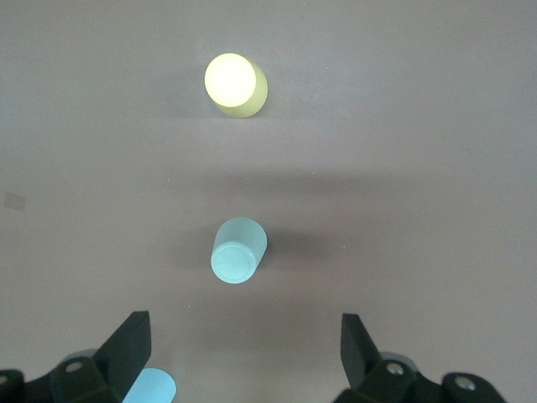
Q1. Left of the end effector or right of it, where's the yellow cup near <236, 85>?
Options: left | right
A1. left

